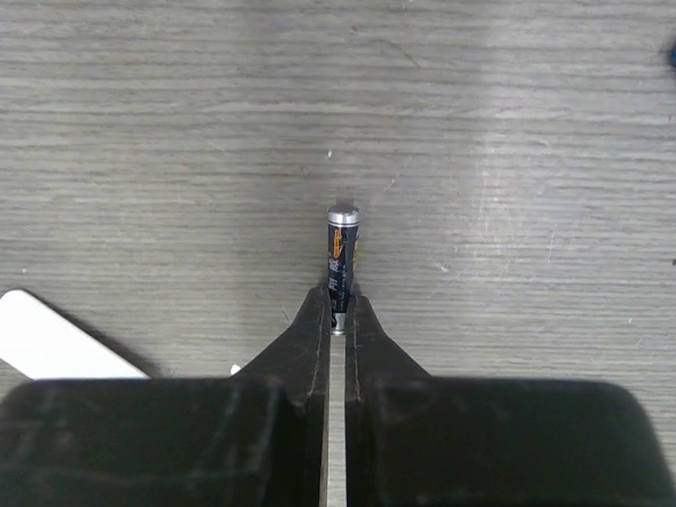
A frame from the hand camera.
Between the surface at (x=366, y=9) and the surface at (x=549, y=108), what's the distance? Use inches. Approx. 2.4 in.
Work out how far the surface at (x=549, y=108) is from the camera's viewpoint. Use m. Approx. 0.133 m.
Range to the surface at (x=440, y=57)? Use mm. Approx. 129 mm.
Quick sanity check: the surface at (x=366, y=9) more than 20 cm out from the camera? No.
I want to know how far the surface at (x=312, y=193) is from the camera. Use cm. Approx. 14.2 cm.
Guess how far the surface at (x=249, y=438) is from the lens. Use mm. Approx. 33 mm.
